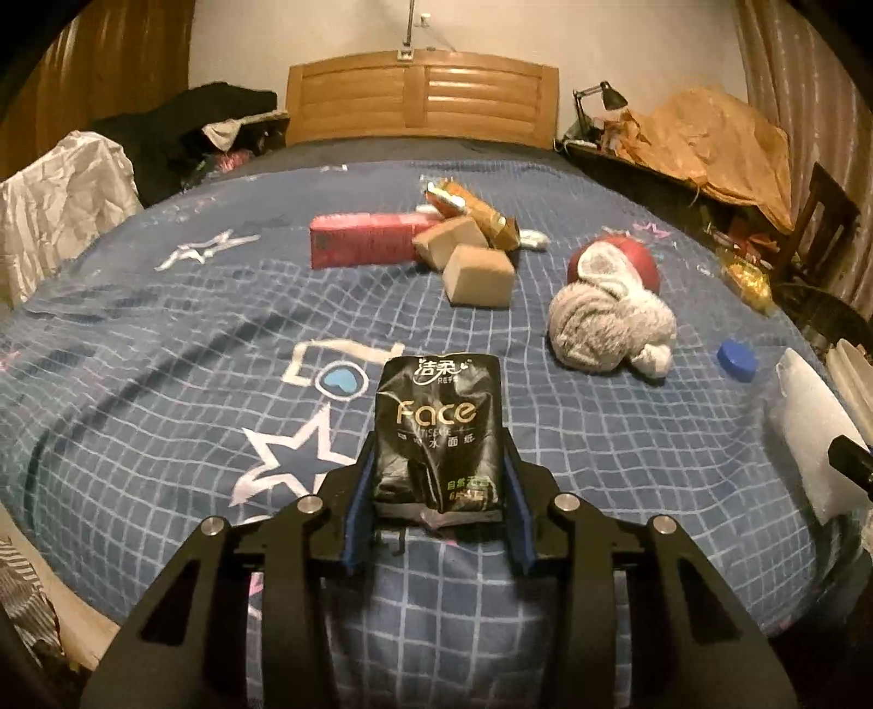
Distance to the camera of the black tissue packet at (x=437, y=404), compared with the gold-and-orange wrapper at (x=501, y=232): closer.
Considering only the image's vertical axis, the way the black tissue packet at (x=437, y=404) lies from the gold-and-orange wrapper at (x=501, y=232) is down.
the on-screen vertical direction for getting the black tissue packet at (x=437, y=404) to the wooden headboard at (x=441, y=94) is up
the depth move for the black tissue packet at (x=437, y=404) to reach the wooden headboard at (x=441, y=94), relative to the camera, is farther
